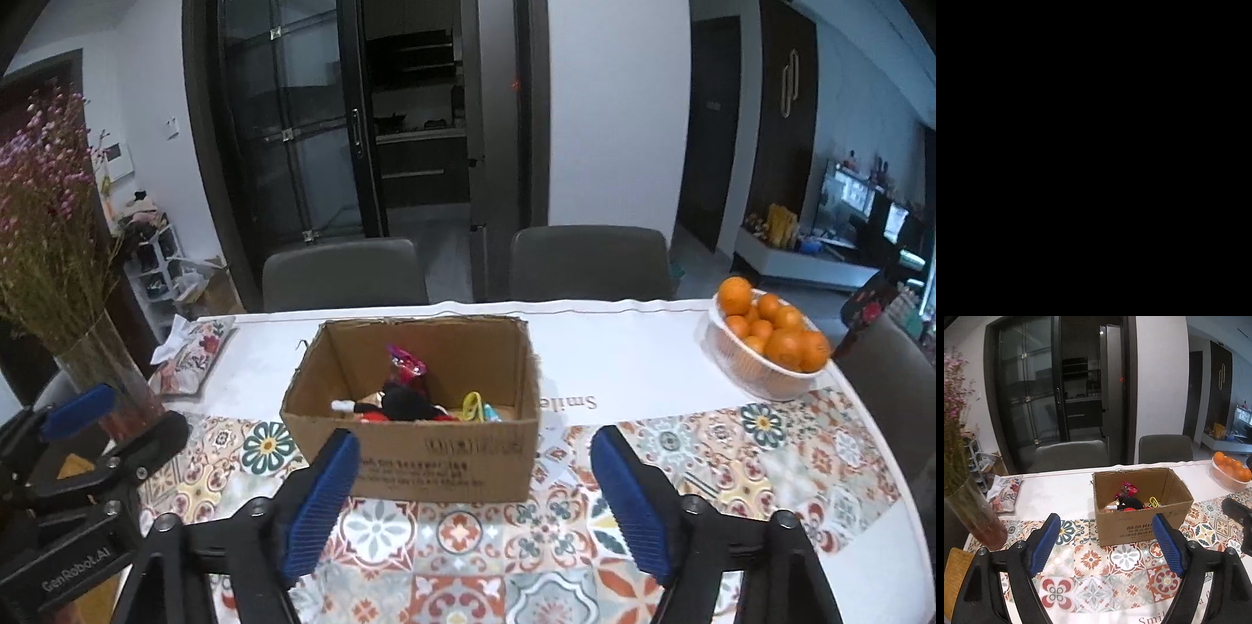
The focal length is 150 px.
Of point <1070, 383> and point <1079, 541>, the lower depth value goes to point <1079, 541>.
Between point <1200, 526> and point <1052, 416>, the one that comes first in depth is point <1200, 526>.
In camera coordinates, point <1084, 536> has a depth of 40 centimetres.
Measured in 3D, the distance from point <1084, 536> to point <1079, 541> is 2 centimetres.
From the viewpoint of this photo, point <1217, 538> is 32 centimetres away.
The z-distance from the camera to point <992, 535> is 33 centimetres.
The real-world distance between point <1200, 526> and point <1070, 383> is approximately 366 centimetres.
